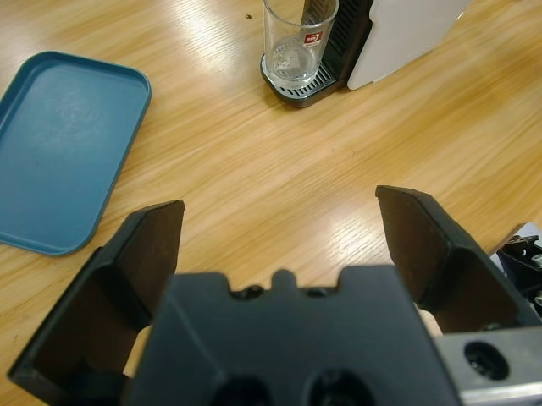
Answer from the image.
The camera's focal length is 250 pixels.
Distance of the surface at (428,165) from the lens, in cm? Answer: 33.0 cm.
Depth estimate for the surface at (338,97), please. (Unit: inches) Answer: 13.5 in.
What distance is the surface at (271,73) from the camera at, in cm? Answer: 30.2 cm.
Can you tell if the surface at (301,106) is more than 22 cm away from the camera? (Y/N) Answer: Y.
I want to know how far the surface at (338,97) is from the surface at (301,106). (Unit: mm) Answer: 58 mm.
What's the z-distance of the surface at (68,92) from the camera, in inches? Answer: 12.1 in.
